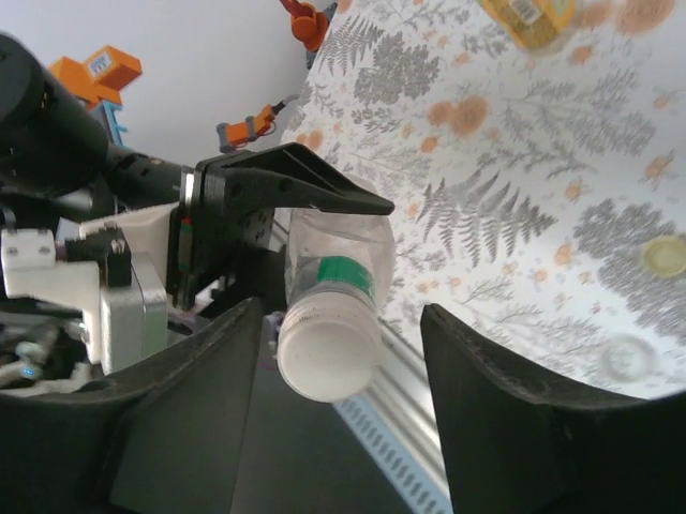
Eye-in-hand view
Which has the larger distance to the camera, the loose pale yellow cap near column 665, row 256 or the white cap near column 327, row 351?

loose pale yellow cap

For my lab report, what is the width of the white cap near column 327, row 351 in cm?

3.8

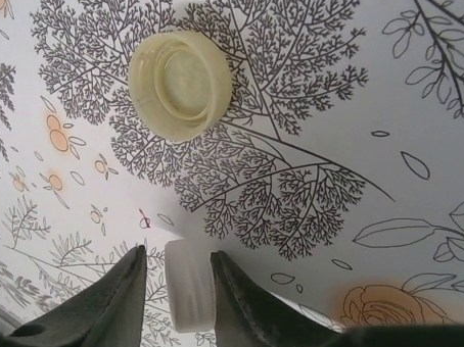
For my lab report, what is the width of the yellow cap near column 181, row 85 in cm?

3.1

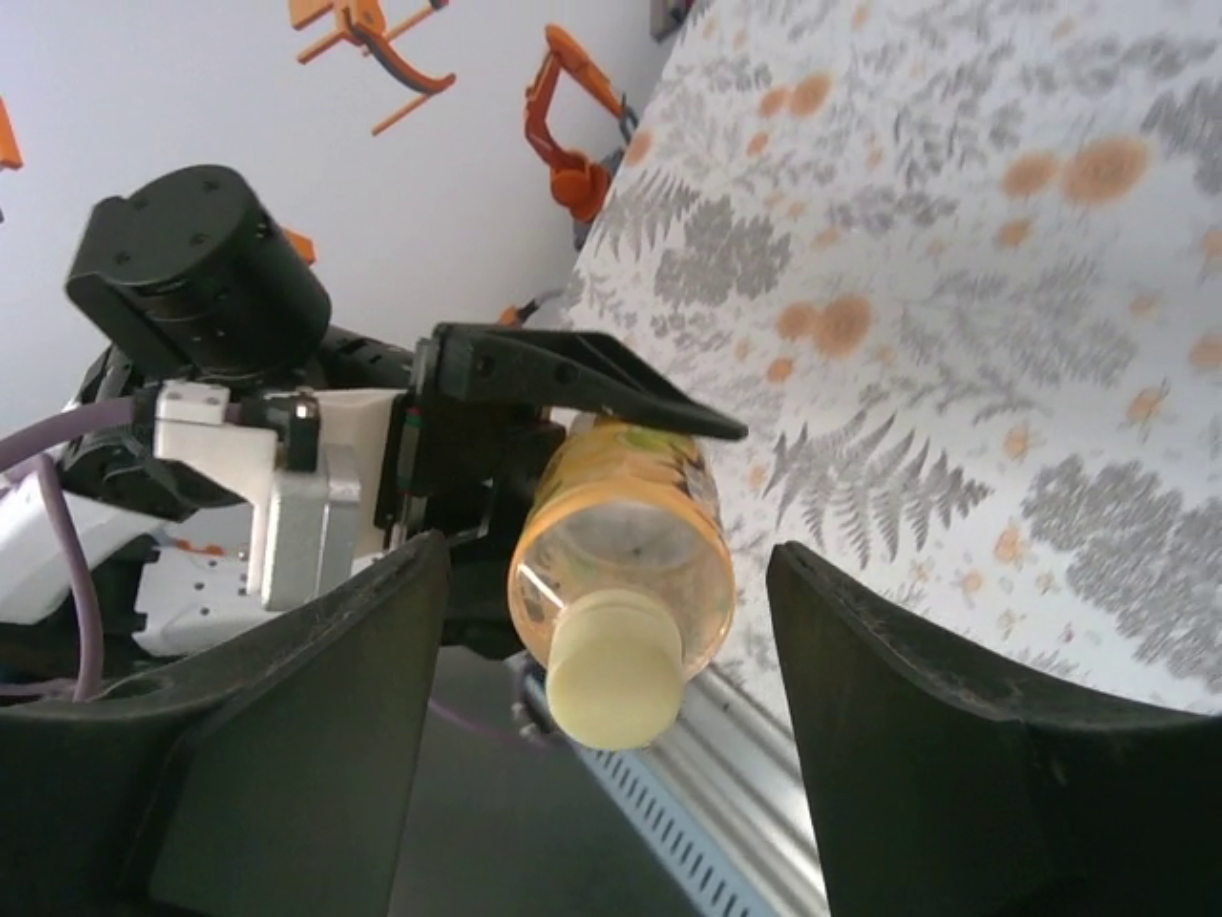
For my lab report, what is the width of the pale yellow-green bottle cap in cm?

2.9

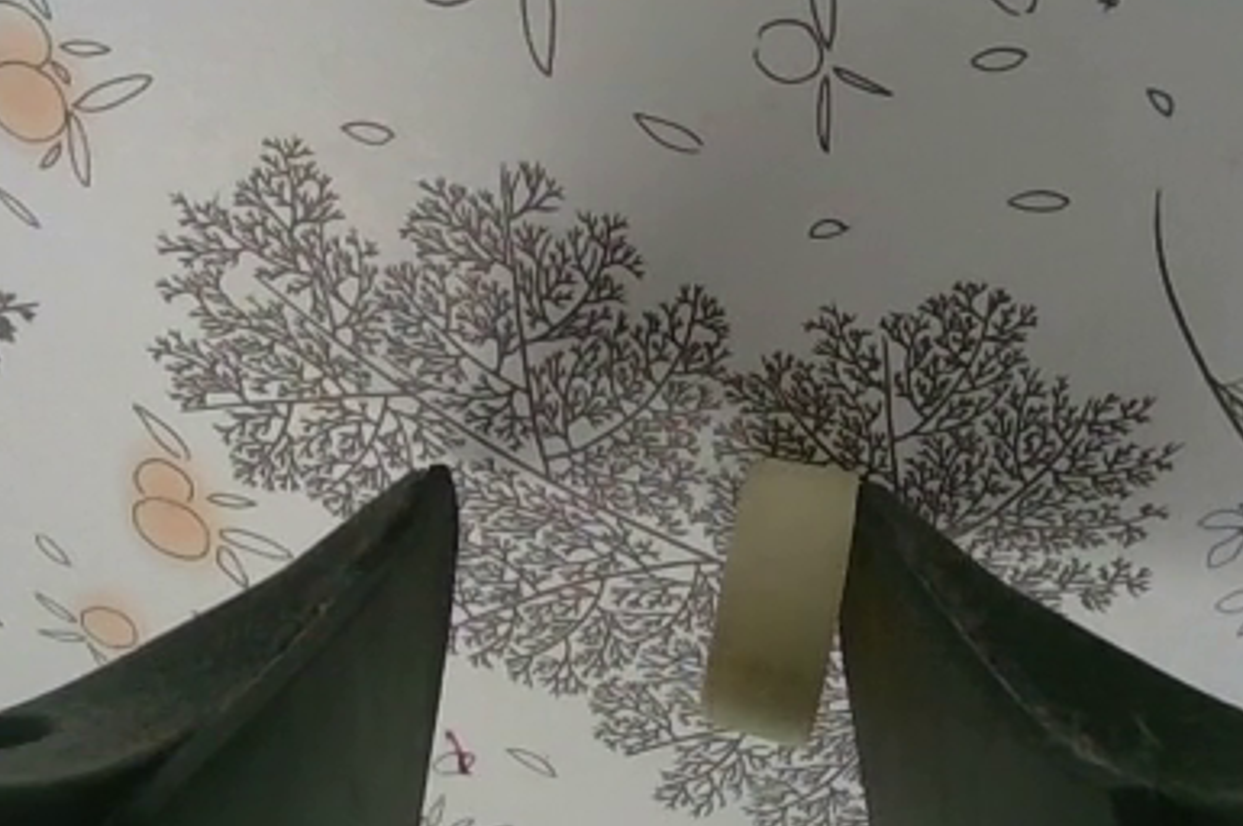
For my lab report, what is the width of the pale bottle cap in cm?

1.2

